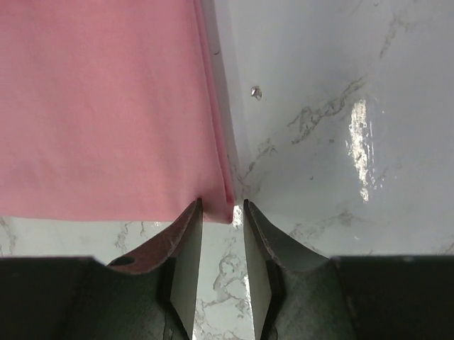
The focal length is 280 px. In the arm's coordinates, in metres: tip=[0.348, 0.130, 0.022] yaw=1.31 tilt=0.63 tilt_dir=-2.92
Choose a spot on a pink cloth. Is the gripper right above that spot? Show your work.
Pink cloth: at (111, 132)
Where the gripper would land: (225, 204)
Gap right in the picture ≈ -0.068 m
Gap up in the picture ≈ 0.038 m
Picture right, in the arm's axes = (cos(yaw), sin(yaw)) = (cos(1.31), sin(1.31)) = (0.258, 0.966)
Picture up, in the arm's axes = (-sin(yaw), cos(yaw)) = (-0.966, 0.258)
Move = gap right × picture right + gap up × picture up = -0.068 × (0.258, 0.966) + 0.038 × (-0.966, 0.258) = (-0.054, -0.056) m
Target = tip + move = (0.348, 0.130) + (-0.054, -0.056) = (0.294, 0.074) m
Length of the move = √((-0.054)² + (-0.056)²) = 0.078 m
Lined up (within 0.02 m)? 0.078 ≥ 0.02, so no
